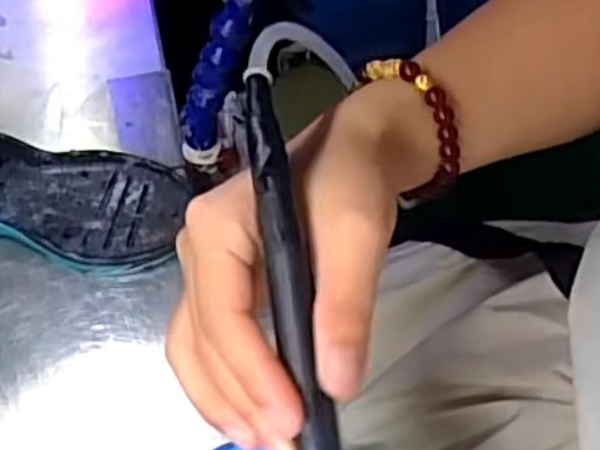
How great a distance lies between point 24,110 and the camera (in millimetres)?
622

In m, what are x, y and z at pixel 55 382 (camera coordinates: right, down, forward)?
(-0.165, 0.106, 0.546)

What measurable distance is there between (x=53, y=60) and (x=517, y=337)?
41.7 cm

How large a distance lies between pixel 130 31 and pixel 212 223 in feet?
1.442

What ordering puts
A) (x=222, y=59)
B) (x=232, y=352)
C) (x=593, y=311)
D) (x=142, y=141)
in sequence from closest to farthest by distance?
(x=232, y=352), (x=593, y=311), (x=222, y=59), (x=142, y=141)

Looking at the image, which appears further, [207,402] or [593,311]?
[593,311]

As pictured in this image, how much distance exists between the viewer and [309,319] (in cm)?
25.4

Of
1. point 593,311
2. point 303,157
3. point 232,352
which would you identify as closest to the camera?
point 232,352

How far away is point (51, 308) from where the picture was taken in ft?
1.848

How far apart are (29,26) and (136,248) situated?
0.744 ft

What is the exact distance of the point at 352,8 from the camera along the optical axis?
1.374m

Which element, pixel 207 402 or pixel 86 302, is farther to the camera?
pixel 86 302

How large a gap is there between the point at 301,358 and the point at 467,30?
18.6cm

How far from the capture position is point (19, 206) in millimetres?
569

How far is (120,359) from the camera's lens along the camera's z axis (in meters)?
0.557

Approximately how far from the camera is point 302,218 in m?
0.261

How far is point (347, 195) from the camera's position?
267mm

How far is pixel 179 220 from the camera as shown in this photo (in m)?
0.570

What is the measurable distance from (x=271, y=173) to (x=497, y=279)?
0.292m

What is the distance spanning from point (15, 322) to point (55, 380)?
0.052 metres

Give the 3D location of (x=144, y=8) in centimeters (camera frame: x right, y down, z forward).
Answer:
(-12.9, -18.0, 66.8)

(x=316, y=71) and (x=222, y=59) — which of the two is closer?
(x=222, y=59)

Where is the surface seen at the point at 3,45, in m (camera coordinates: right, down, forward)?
(-0.240, -0.145, 0.644)
